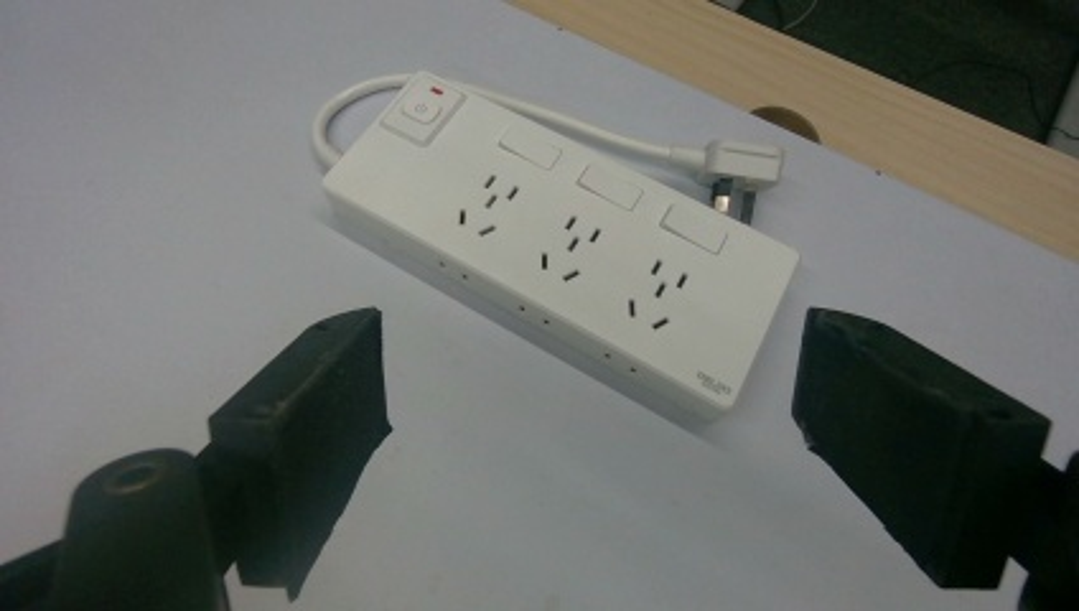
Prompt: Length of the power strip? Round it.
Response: approx. 8 inches

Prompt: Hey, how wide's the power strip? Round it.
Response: approx. 3 inches

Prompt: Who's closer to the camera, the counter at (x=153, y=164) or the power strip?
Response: the power strip

